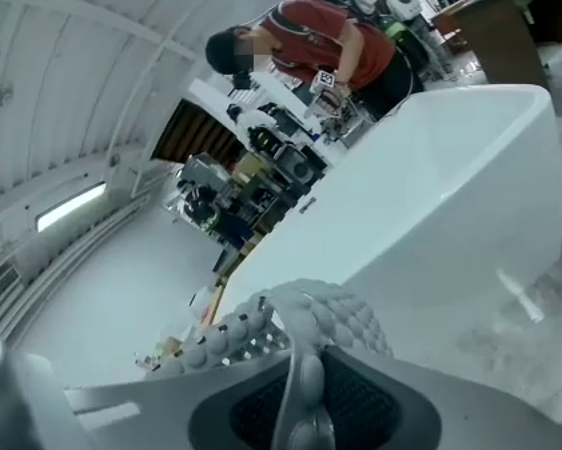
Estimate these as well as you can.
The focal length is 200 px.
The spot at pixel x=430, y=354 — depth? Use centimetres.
48.0
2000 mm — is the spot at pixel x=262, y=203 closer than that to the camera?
no
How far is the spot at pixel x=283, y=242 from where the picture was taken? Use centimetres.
89.3
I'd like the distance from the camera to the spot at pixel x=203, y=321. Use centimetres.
181.4
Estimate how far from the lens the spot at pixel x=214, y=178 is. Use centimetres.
355.2
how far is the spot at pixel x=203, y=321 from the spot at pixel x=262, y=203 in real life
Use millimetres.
2127
